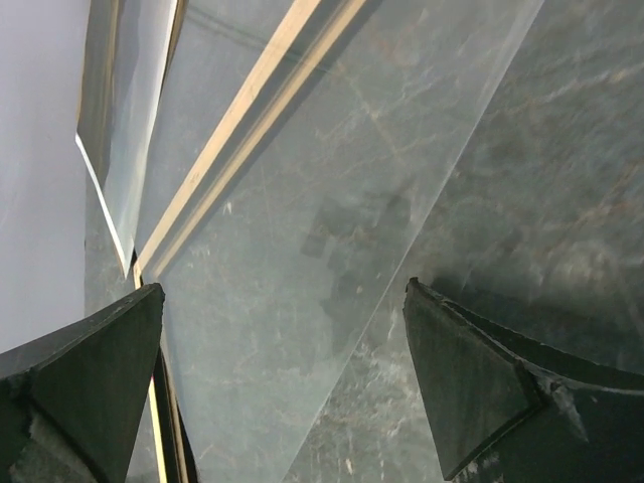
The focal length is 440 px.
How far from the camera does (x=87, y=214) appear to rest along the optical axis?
0.664 m

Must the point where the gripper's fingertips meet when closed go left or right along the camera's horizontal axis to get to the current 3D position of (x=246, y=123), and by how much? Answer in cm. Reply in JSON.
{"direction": "left", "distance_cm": 2.6}

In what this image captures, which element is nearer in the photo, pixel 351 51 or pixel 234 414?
pixel 351 51

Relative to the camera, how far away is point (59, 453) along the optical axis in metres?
0.077

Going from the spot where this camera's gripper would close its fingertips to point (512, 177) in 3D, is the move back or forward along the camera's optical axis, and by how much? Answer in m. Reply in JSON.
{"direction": "back", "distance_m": 0.019}

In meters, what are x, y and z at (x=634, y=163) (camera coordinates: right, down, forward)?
(0.073, -0.018, 0.107)

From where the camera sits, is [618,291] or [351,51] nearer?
[618,291]

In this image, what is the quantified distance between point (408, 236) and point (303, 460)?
12.3cm

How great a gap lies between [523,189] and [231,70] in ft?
0.664

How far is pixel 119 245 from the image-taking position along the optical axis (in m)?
0.463

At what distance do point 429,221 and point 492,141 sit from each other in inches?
1.28

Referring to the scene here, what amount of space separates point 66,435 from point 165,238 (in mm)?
248

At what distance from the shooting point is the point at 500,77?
0.132 meters

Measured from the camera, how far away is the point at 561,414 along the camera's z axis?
6.7cm

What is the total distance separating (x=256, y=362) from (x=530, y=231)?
0.544 feet

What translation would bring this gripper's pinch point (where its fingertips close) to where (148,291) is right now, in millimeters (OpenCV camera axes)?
(-39, -2, -21)

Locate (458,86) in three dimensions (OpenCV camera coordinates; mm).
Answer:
(43, -50, 143)

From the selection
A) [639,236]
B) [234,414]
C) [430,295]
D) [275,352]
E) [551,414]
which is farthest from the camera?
[234,414]

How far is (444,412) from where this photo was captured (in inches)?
4.48

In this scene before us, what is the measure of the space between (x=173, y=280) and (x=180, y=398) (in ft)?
0.307

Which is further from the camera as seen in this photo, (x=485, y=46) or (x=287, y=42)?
(x=287, y=42)

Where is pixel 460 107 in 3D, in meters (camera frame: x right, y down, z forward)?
(0.044, -0.043, 0.142)

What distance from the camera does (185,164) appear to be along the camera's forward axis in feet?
1.072

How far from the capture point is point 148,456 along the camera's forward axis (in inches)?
15.60

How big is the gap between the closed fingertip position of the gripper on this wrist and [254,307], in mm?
99

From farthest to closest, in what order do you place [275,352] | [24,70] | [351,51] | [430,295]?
[24,70]
[275,352]
[351,51]
[430,295]

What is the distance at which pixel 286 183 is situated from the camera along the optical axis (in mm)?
218
